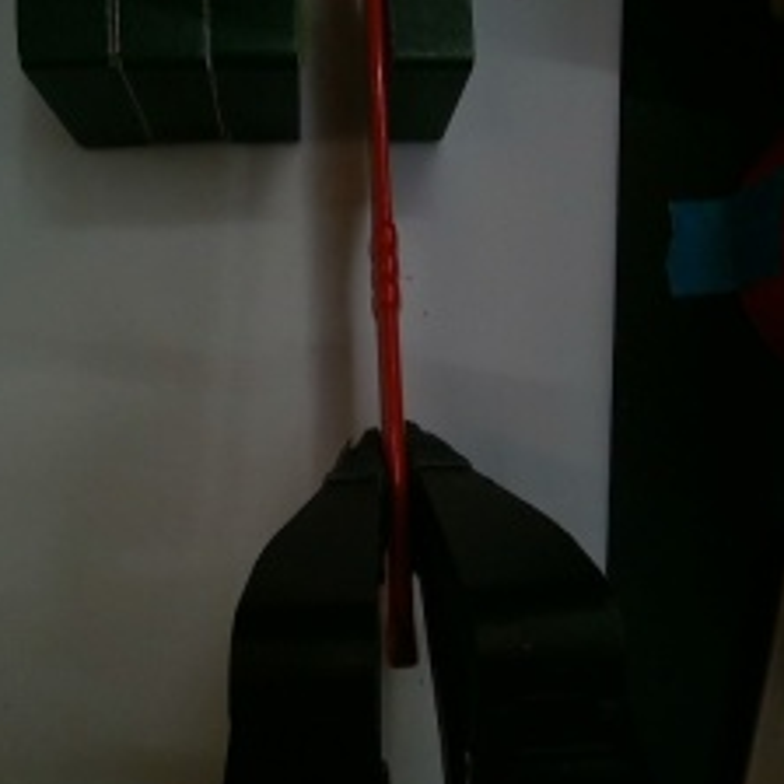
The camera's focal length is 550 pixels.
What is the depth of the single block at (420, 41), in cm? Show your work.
True size ≈ 2.1 cm
Edge pixels: (393, 41), (470, 41)
Size in the image = 470 - 393 = 77 px
Distance from the camera = focal length · true size / size in the image = 550 · 2.1 / 77 = 15.0 cm
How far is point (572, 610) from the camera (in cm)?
7.2
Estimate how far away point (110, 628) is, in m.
0.162
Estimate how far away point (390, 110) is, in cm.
16.7
